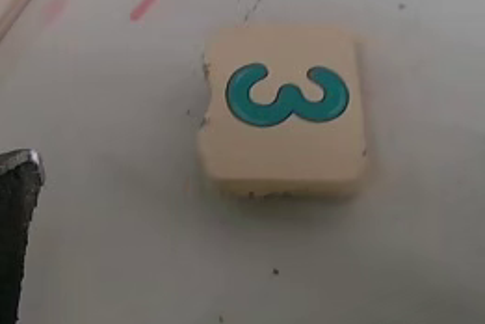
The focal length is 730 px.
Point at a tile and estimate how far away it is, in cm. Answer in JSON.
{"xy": [283, 127], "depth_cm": 12.1}
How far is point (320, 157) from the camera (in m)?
0.117
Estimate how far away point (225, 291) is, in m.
0.108
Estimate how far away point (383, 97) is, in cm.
12.8
